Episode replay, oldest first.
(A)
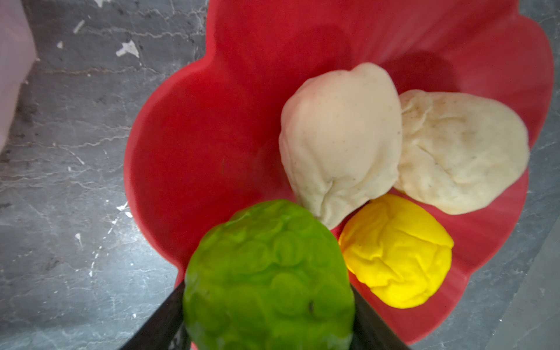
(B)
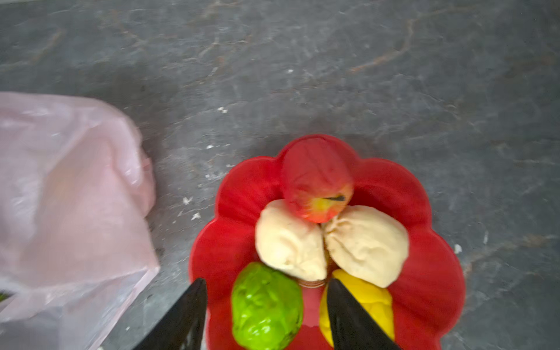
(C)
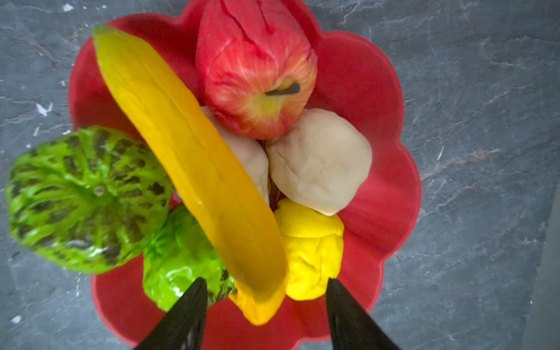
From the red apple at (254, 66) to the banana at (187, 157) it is 48 mm.
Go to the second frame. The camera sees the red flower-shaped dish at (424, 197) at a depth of 188 mm.
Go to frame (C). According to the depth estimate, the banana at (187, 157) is 83 mm from the camera.
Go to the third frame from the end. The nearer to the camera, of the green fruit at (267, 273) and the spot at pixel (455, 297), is the green fruit at (267, 273).
